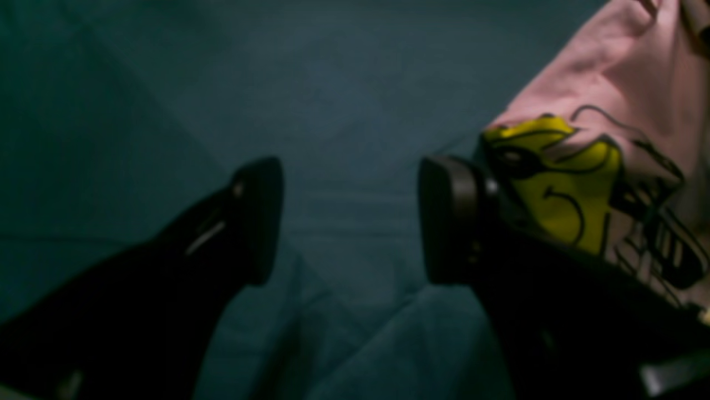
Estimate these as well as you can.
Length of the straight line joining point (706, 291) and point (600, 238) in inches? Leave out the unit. 4.6
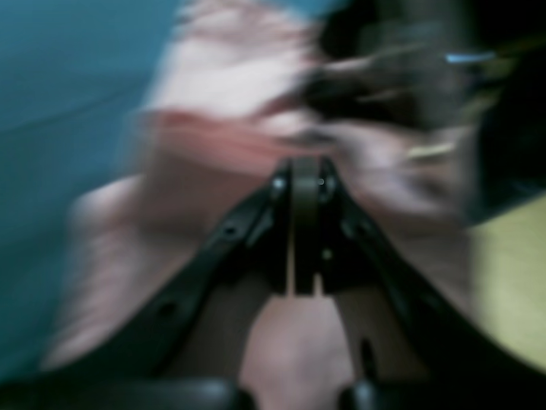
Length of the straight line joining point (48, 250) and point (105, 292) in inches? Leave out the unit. 1.5
